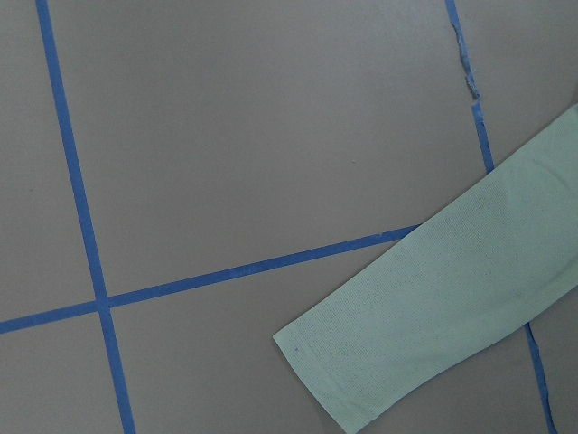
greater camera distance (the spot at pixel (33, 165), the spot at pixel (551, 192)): the spot at pixel (551, 192)
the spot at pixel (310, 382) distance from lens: 39.4 centimeters
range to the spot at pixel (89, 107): 38.3 centimeters
